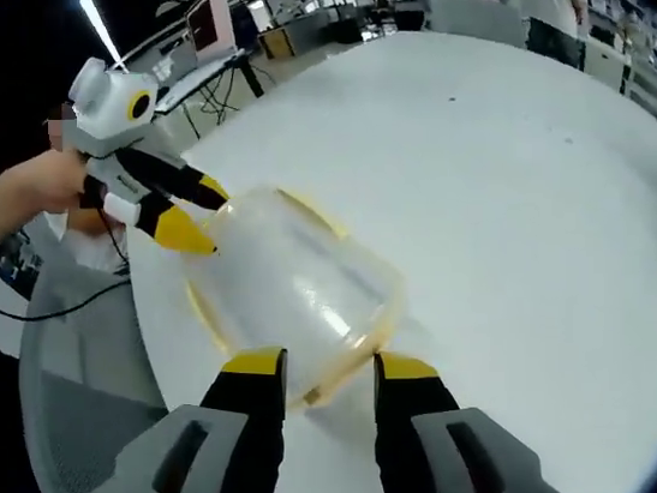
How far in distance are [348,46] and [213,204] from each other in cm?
450.9

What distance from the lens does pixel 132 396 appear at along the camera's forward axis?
199mm

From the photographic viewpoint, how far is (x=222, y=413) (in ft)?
0.182

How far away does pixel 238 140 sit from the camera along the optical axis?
469mm

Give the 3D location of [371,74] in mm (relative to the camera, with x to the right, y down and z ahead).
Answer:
(102, -397, 486)

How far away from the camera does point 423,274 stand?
0.688 feet

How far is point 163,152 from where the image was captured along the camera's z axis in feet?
0.667

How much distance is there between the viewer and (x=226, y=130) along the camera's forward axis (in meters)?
0.534

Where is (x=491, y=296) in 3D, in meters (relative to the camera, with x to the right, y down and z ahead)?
(0.137, 0.043, 0.178)

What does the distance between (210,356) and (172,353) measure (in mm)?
63

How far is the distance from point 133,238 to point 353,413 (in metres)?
0.500

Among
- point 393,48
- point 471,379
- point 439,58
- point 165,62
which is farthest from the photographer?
point 165,62

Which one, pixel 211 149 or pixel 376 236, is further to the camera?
pixel 211 149

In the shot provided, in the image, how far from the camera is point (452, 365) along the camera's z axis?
0.162 m

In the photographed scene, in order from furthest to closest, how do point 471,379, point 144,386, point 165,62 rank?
1. point 165,62
2. point 144,386
3. point 471,379

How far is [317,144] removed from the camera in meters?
0.365

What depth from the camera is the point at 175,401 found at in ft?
0.652

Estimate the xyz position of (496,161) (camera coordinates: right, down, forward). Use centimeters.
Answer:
(20.7, -10.3, 25.0)

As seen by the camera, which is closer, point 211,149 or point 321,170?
point 321,170

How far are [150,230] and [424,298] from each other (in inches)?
8.74

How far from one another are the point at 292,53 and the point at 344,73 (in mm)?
4369

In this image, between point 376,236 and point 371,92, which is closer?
point 376,236

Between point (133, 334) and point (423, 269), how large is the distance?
0.390m
